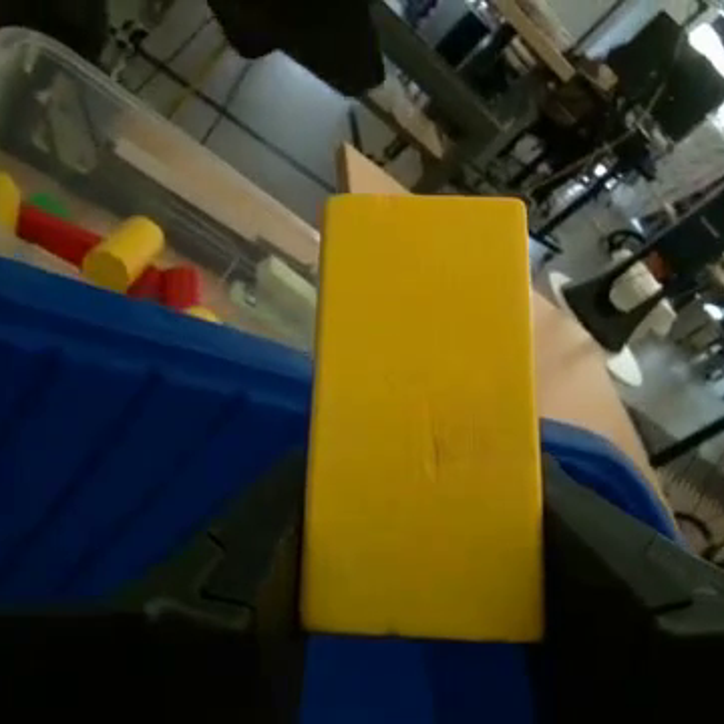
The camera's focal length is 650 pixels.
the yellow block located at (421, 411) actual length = 5.9 centimeters
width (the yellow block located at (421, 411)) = 2.9 centimeters
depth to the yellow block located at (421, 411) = 8.4 centimeters
